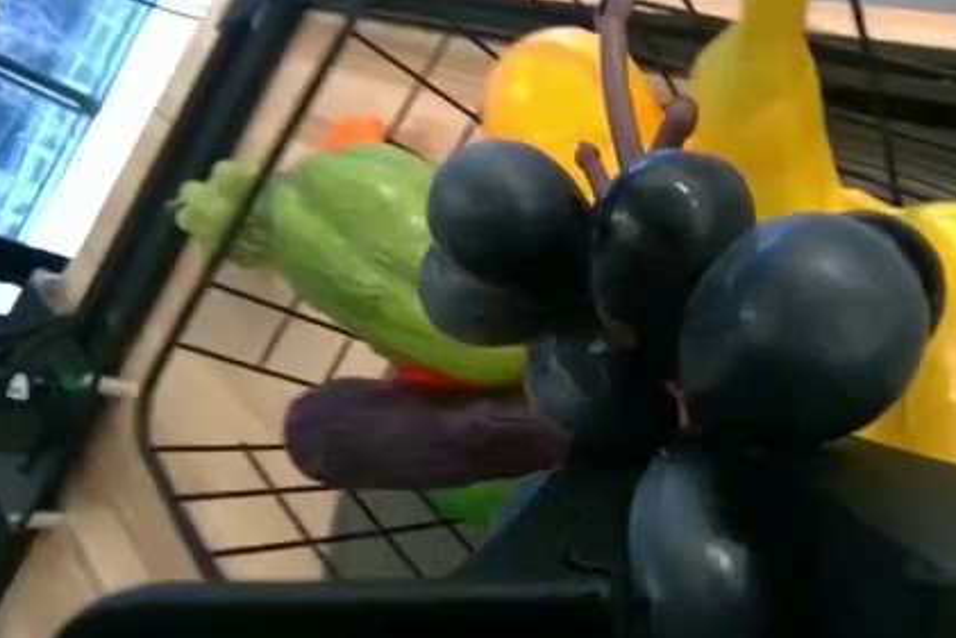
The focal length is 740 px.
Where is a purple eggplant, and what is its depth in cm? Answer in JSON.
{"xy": [380, 434], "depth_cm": 23.7}
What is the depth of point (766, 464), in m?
0.078
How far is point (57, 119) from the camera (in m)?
3.062
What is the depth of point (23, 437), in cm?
50.8
